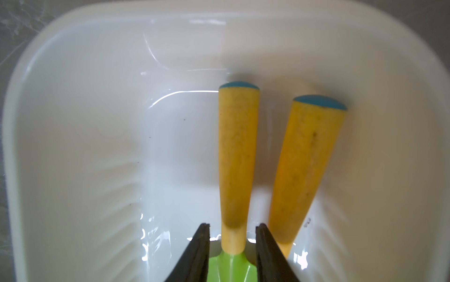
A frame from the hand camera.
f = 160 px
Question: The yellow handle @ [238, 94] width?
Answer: 21 mm

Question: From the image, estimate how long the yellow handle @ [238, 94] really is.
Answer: 99 mm

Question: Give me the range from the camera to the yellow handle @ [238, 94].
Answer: 82 mm

